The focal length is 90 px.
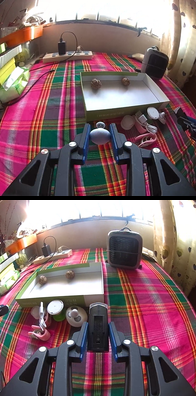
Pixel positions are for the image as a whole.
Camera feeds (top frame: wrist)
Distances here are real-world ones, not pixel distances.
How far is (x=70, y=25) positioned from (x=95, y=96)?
1.747 feet

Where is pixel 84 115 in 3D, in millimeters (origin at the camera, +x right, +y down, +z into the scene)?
(-29, 38, 198)

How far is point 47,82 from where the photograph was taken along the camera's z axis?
10.63 inches

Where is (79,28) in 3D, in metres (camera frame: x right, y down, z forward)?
(-0.117, -0.446, 0.470)

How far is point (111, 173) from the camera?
0.12 m

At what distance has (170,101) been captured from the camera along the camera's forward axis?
0.894 feet

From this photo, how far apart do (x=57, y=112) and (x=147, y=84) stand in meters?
0.31

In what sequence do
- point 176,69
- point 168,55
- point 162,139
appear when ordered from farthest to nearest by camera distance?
point 176,69, point 168,55, point 162,139

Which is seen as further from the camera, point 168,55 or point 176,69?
point 176,69

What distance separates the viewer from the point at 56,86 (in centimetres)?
26.2

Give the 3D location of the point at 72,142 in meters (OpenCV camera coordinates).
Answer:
(-0.023, 0.040, 0.077)

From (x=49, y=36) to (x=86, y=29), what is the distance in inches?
9.57

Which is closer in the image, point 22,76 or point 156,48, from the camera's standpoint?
point 22,76

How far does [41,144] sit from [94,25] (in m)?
0.65

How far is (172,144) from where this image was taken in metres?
0.15

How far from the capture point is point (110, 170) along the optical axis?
0.12 metres

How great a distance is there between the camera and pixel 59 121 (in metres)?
0.18

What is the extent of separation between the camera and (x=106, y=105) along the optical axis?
8.89 inches

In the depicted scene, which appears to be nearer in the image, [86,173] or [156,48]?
[86,173]

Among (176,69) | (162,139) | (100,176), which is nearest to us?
(100,176)

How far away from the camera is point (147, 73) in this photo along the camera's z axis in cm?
35.1

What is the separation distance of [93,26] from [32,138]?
2.111 feet

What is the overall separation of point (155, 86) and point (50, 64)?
1.465 ft
